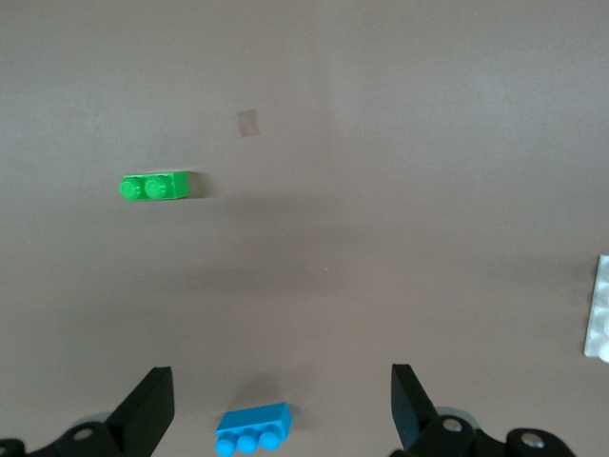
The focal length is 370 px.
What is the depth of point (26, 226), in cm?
50.7
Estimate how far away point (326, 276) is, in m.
0.47
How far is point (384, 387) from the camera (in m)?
0.49
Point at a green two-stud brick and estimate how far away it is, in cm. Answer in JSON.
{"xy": [154, 187], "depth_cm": 41.9}
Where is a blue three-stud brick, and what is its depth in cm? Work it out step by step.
Location: (252, 431)
Opposite edges: (217, 437), (291, 424)
Apparent size = sqrt((291 - 217)^2 + (437 - 424)^2) = 75 px
Physical size ≈ 10.0 cm
Depth = focal length * physical size / apparent size = 370 * 10.0 / 75 = 49.3 cm
